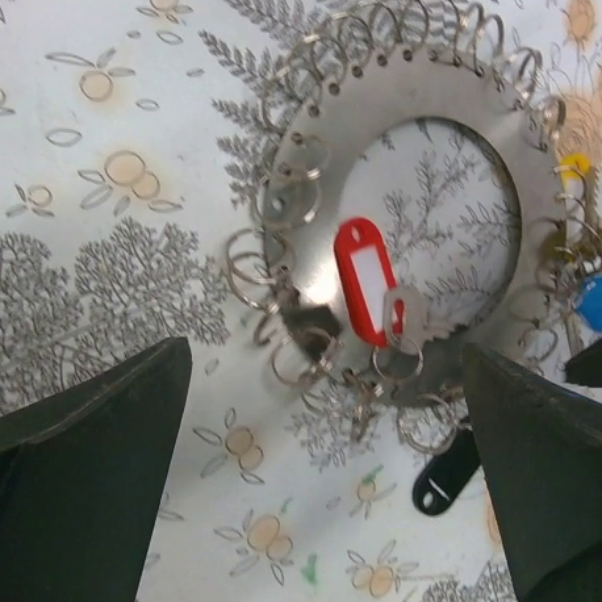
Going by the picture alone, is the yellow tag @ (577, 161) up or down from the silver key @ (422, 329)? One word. Up.
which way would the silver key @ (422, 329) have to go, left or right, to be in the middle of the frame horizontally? Left.
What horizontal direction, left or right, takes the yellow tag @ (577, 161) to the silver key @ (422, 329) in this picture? Left.
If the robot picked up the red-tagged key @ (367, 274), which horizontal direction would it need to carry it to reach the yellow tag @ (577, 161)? Right.
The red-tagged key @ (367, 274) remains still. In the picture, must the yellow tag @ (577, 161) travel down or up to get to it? Down.
